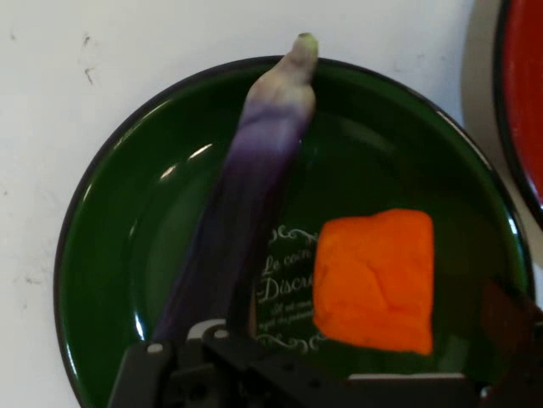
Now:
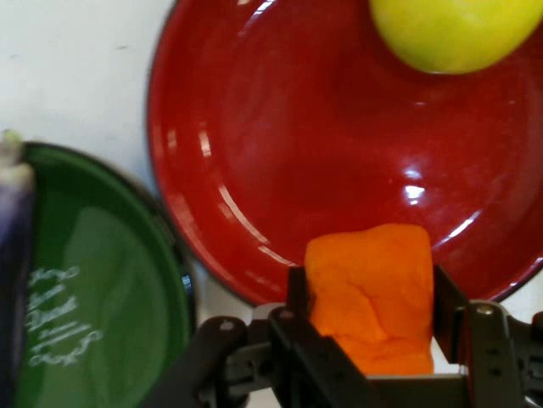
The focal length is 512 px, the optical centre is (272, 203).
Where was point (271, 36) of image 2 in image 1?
out of view
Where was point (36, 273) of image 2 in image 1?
[277, 230]
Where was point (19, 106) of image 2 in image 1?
[276, 18]
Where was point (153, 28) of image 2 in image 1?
out of view
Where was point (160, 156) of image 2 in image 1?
[512, 89]
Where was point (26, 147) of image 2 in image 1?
[317, 62]
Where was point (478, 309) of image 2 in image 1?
on the gripper
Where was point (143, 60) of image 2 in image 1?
out of view
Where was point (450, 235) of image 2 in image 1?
out of view
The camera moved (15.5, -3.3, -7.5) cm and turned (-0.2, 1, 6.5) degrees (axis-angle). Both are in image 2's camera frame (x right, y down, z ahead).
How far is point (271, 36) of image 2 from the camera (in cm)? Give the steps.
Match in image 1: out of view, so can't triangulate
Depth ≈ 31.2 cm
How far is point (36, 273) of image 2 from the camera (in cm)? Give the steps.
Match in image 1: (277, 230)
Lens distortion: small
Without the rotation = (277, 230) rotated by (0.2, -1, -6.5) degrees = (271, 228)
Shift in x = 271 - 36 = 235 px
Pixels from centre = 271 - 272 = -1 px
Depth = (focal length * move right - pixels from centre * move ahead) / shift = (512 * 15.5 - (-1) * (-7.5)) / 235 = (7936 - 7.5) / 235 = 7928.5 / 235 = 33.7 cm
